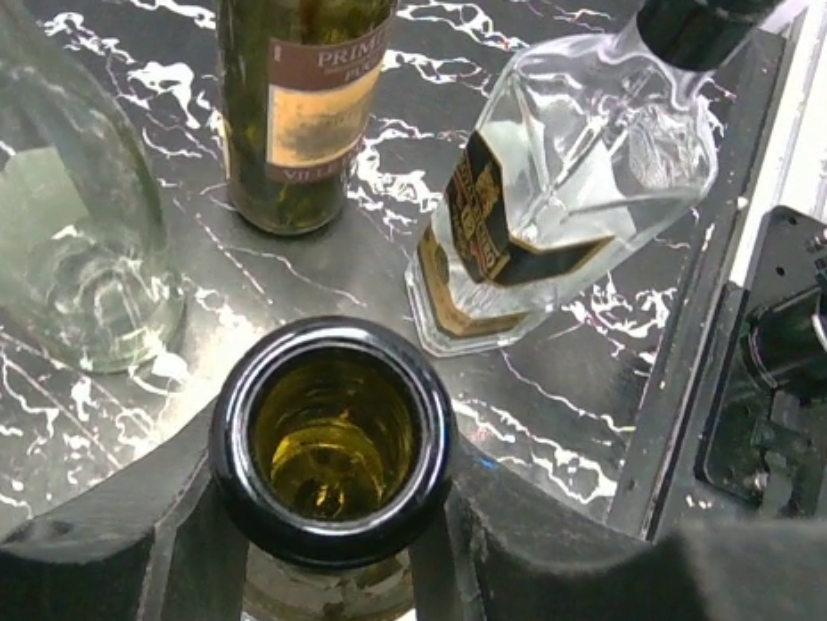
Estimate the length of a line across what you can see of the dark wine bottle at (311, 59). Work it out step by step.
Physical size ≈ 6.5 cm
Edges: (221, 59), (382, 59)
Size in pixels = 382 - 221 = 161 px
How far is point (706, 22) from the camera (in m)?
0.175
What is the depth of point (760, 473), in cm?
39.9
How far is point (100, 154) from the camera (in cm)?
23.3
